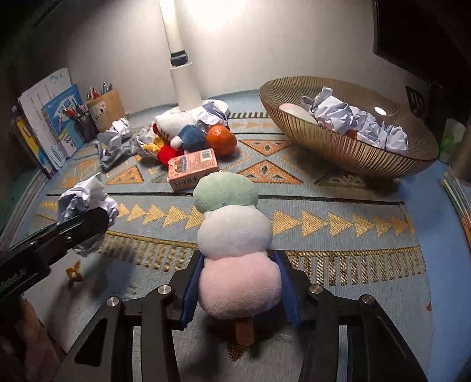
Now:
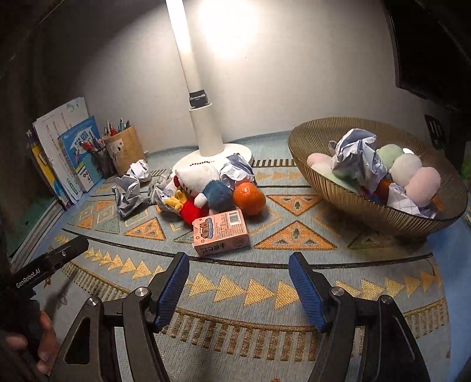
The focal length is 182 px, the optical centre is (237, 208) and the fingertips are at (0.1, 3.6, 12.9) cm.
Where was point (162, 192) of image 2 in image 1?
[142, 142]
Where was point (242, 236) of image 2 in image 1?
[212, 169]
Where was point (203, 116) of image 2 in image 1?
[183, 73]
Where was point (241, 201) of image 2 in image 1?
[213, 141]
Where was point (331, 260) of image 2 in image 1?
[297, 193]
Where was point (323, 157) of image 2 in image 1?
[295, 107]
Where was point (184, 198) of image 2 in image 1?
[162, 143]
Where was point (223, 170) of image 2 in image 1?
[199, 116]
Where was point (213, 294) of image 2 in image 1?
[185, 222]
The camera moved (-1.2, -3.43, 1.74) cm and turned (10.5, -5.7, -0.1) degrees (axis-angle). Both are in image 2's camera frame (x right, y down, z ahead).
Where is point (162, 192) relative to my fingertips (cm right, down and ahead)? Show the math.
Same point in image 1: (142, 142)
Lens distortion: too large to triangulate
Depth by eye ~ 23.9 cm
Right of the camera ~ -10.5 cm
Down from the camera ~ -2.2 cm
Offset = (right, down, depth) - fingertips = (-10.5, -2.2, 23.9) - (0.1, 3.6, 12.9) = (-10.6, -5.8, 11.0) cm
Between the fingers? no
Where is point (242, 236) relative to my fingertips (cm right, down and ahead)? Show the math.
Same point in image 1: (212, 169)
Lens distortion: small
Corrected for the turn = (212, 169) rotated by (-10.5, 5.7, 0.1) degrees = (231, 203)
Disparity in y = 203 - 236 = -33 px
Pixels from centre = 203 - 208 = -5 px
Depth = (focal length * move down - pixels from centre * move ahead) / disparity = (182 * (-3.43) - (-5) * 1.74) / (-33) = (-624.26 - (-8.7)) / (-33) = -615.56 / (-33) = 18.7 cm
Right of the camera = (x - centre x) * depth / focal length = (242 - 237) * 18.7 / 182 = 0.5 cm
Down from the camera = (y - centre y) * depth / focal length = (236 - 208) * 18.7 / 182 = 2.9 cm
Offset = (right, down, depth) - fingertips = (0.5, 2.9, 18.7) - (0.1, 3.6, 12.9) = (0.4, -0.7, 5.8) cm
Between the fingers? no
